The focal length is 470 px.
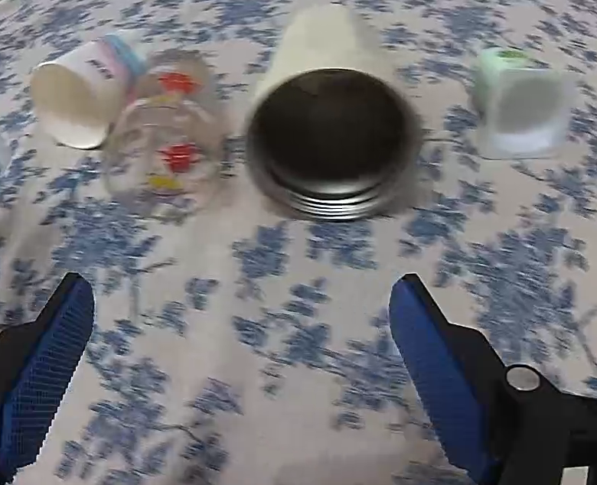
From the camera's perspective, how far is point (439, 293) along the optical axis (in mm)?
227

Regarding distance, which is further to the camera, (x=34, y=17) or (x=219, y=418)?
(x=34, y=17)

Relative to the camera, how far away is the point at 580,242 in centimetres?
23.9

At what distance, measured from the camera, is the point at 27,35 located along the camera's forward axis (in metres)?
0.453

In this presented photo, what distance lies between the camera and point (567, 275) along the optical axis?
0.742 ft

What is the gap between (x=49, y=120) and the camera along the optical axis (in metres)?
0.303

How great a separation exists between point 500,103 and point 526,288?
0.112m

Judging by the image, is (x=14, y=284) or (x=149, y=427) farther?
(x=14, y=284)

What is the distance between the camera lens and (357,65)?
0.658ft

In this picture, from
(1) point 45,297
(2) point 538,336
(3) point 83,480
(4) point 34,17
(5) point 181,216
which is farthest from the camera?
(4) point 34,17

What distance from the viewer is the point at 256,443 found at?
7.27 inches

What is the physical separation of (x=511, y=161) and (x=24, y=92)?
41.1 cm

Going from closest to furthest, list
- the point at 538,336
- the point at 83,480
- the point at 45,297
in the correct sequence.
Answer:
1. the point at 83,480
2. the point at 538,336
3. the point at 45,297

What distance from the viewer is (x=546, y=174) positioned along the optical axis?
0.275 meters

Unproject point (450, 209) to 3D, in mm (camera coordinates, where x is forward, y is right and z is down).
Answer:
(261, 87, -16)

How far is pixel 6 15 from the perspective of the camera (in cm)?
51.2

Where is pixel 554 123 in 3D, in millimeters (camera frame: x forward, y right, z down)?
(269, 170, -69)

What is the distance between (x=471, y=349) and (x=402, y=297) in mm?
29

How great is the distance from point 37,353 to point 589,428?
0.108 m

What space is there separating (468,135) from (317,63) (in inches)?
5.82

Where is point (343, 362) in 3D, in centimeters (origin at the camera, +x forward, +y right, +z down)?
(20.7, 2.1, 5.4)

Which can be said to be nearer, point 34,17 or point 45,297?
point 45,297

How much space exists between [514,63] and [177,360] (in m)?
0.265
